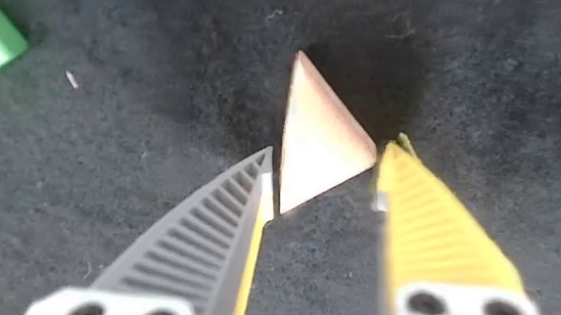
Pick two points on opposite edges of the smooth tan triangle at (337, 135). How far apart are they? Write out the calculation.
Actual size ≈ 2.2 cm
Endpoints: (284, 132), (370, 138)
Size in the image = √((370 - 284)² + (138 - 132)²) = 86 px
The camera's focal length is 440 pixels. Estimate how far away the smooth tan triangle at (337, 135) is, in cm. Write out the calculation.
Distance = focal length × actual size / size in the image = 440 × 2.2 / 86 = 11.3 cm
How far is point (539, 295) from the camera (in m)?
0.137
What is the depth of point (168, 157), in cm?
11.9
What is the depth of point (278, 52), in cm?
10.6
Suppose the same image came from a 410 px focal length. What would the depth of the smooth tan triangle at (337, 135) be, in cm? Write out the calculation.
Distance = focal length × actual size / size in the image = 410 × 2.2 / 86 = 10.5 cm
